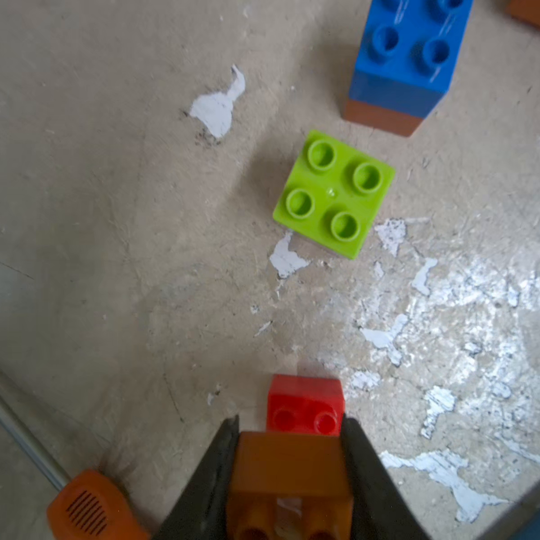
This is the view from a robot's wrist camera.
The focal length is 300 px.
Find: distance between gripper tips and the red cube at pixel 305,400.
27 mm from the fingertips.
